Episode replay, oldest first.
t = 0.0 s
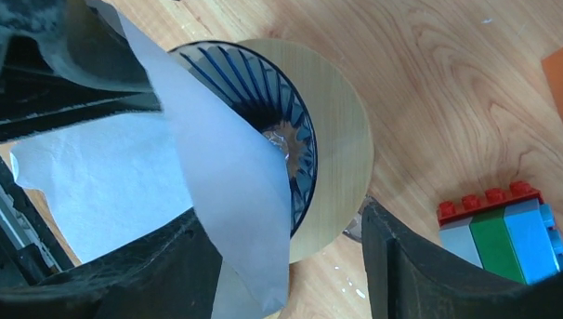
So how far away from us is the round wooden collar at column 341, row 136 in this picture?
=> 19.7 centimeters
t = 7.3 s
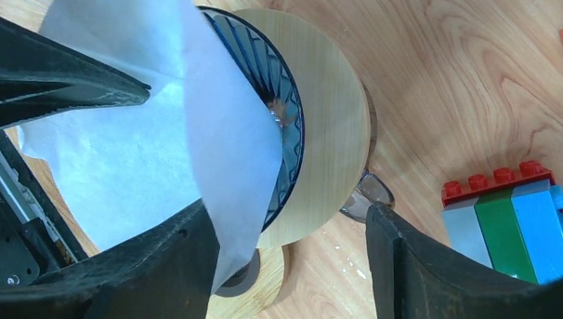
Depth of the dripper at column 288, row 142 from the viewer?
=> 15.2 centimeters
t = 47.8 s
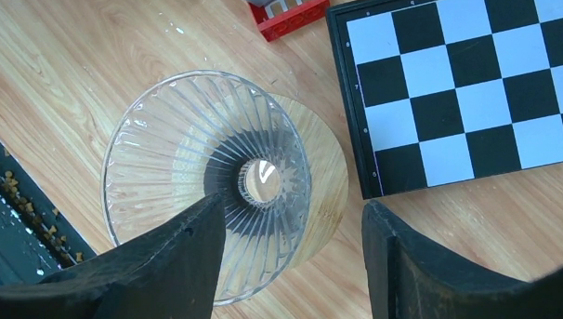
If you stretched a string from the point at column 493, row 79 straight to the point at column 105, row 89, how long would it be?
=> 35.2 centimeters
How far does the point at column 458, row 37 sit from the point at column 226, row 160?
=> 20.9 centimeters
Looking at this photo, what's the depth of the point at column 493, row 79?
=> 29.5 centimeters
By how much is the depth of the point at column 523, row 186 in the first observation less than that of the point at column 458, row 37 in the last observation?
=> 6.0 centimeters
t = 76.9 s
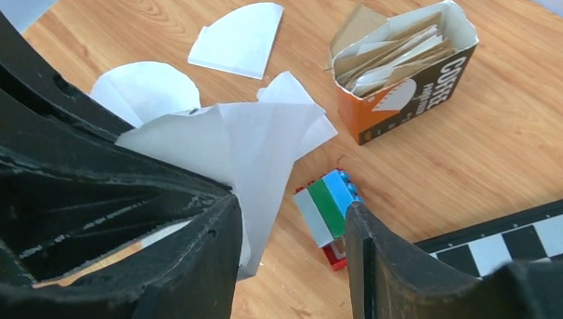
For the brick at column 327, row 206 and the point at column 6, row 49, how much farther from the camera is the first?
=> 31.1 centimeters
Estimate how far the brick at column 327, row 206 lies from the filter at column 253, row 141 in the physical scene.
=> 28.7 centimeters
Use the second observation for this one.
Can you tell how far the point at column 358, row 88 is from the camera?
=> 18.1 centimeters
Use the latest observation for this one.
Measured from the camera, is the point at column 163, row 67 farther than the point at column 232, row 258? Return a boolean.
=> True
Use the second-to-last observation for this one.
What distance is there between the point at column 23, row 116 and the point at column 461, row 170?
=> 42.1 centimeters
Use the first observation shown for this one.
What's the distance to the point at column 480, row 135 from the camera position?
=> 27.1 centimeters
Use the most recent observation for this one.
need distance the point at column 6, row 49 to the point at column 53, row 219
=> 5.9 centimeters
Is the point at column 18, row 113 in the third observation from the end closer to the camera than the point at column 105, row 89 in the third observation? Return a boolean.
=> True
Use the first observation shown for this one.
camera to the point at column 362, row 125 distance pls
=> 19.4 centimeters
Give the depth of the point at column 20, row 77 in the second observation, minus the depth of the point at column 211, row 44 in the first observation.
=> -4.6 centimeters
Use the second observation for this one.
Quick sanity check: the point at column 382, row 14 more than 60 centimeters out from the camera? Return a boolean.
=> False
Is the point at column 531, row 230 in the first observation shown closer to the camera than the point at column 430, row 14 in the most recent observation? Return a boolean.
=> True
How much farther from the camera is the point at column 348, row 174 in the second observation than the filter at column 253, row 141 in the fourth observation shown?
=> 3.7 centimeters
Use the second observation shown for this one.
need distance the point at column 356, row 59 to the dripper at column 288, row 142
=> 15.7 centimeters
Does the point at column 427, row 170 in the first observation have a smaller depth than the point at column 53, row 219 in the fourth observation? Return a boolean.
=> False
